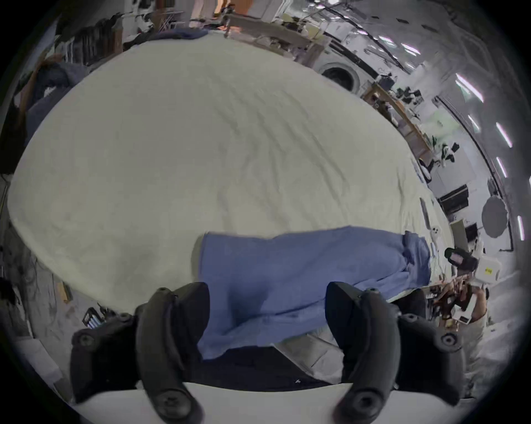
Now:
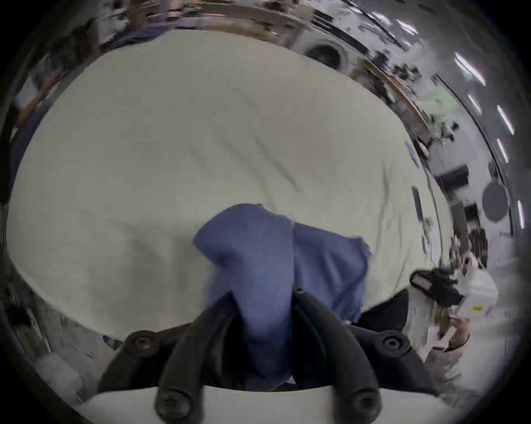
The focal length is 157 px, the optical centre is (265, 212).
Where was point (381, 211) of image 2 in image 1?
[399, 210]
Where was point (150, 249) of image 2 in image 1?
[226, 207]
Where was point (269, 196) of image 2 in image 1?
[326, 180]
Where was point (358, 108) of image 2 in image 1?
[374, 127]
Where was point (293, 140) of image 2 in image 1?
[335, 144]
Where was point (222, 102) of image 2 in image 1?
[279, 104]
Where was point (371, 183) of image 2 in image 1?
[390, 187]
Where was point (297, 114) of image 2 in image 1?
[334, 125]
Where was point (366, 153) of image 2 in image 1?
[384, 164]
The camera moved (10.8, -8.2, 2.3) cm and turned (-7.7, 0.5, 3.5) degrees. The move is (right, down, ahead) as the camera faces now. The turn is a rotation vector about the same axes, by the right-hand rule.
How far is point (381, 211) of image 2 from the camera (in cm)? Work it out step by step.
Same point in image 1: (399, 210)
Lens distortion: too large to triangulate
Estimated depth ≈ 37.8 cm
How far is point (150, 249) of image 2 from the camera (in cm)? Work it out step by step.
Same point in image 1: (226, 207)
Lens distortion: too large to triangulate
Estimated depth ≈ 17.9 cm
